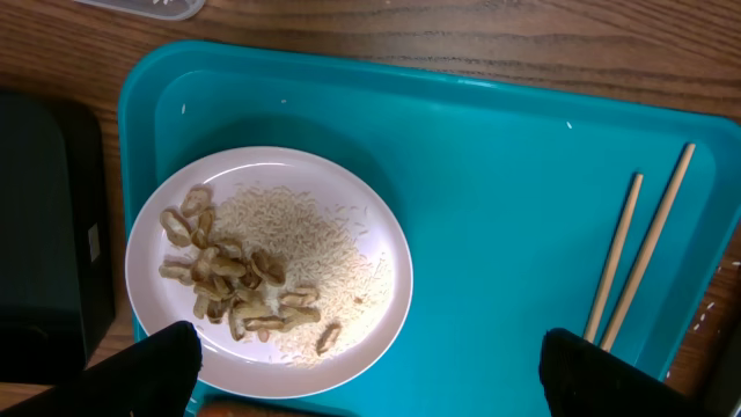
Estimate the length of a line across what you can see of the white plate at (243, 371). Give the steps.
True size ≈ 18.5 cm
Edge pixels: (167, 180), (374, 361)
Size in the image = sqrt((374 - 167)^2 + (361 - 180)^2) = 275 px
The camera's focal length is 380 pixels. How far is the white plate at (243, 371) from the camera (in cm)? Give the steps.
Distance from the camera = focal length * true size / size in the image = 380 * 18.5 / 275 = 25.6 cm
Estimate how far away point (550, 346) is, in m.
0.09
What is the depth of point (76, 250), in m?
0.22
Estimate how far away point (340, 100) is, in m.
0.23
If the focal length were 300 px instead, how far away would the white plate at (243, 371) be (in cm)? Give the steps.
Distance from the camera = focal length * true size / size in the image = 300 * 18.5 / 275 = 20.2 cm
